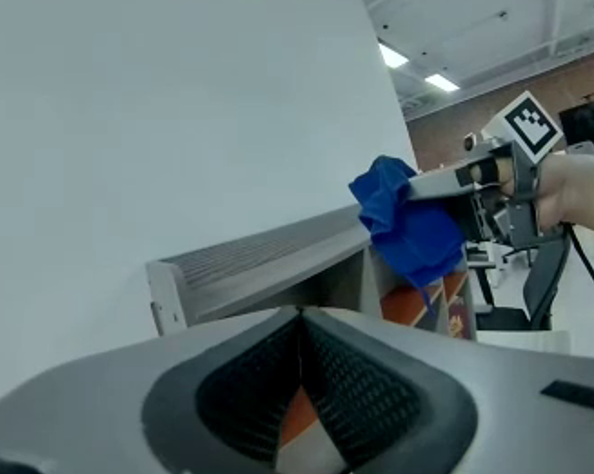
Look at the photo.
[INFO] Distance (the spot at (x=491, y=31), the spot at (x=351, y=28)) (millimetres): 3222
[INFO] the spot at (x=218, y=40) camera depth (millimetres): 441
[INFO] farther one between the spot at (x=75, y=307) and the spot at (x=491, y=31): spot at (x=491, y=31)
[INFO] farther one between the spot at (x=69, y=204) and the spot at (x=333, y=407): spot at (x=69, y=204)
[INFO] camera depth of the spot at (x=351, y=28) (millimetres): 791
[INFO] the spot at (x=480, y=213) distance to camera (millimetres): 278
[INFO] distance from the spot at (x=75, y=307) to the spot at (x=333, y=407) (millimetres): 356
